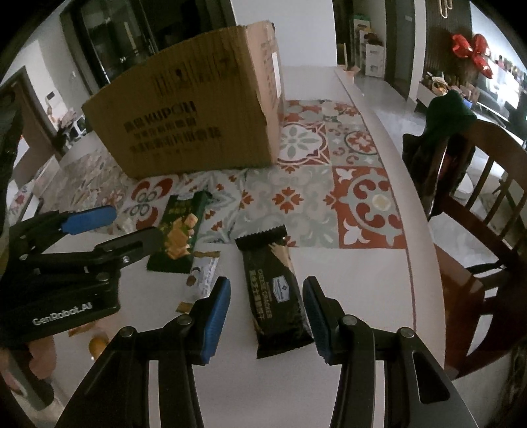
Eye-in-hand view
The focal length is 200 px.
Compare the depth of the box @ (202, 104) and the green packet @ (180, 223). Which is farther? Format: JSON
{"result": "green packet"}
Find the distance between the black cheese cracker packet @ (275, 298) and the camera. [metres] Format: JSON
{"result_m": 0.132}
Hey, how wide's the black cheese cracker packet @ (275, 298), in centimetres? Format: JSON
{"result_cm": 3.5}
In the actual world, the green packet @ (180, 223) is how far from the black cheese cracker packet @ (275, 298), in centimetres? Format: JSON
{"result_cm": 11.1}
